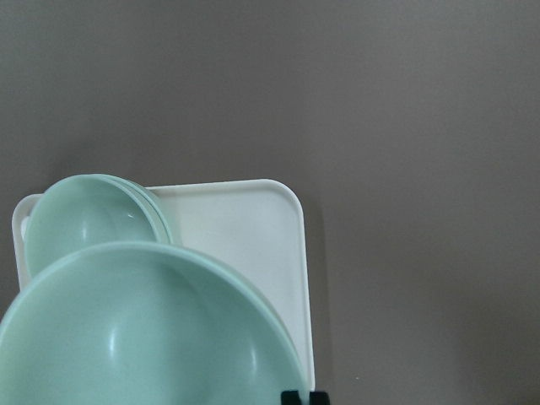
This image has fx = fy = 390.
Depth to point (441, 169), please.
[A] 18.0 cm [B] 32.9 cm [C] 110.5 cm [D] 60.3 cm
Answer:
[B]
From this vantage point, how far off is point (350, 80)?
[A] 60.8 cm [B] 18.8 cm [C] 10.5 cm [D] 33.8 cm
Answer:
[D]
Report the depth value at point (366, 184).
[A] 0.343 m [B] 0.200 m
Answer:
[A]
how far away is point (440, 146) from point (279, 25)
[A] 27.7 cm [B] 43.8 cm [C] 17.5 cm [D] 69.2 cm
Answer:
[C]
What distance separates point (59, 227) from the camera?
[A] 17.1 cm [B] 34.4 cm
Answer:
[B]
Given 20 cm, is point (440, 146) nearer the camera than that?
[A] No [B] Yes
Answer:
[A]
